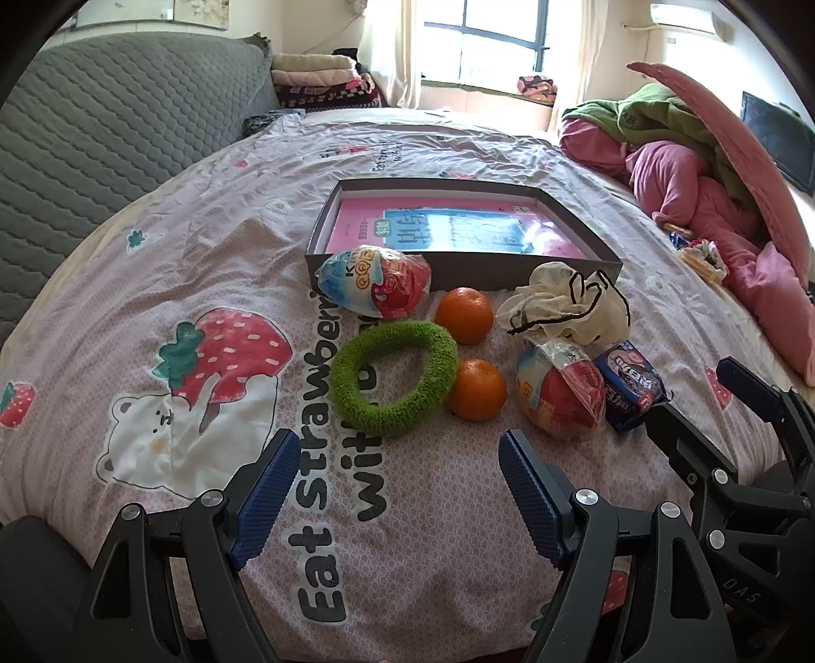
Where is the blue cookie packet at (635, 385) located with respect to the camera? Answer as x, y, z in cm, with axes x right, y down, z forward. (15.5, 2.4, 16.8)
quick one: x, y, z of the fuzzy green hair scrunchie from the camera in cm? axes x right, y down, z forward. (0.0, 3.3, 15.8)
